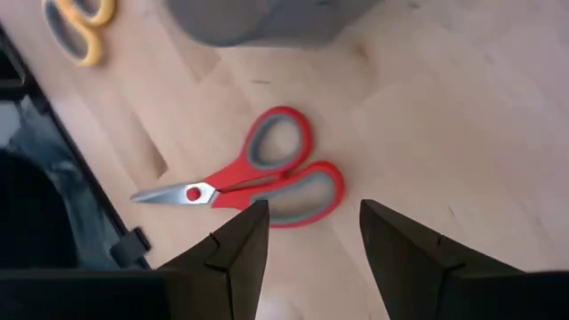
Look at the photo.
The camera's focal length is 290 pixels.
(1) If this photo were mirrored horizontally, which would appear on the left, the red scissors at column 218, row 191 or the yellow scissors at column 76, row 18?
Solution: the red scissors
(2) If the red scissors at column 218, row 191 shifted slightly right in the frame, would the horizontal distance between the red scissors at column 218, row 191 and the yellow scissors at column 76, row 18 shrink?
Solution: no
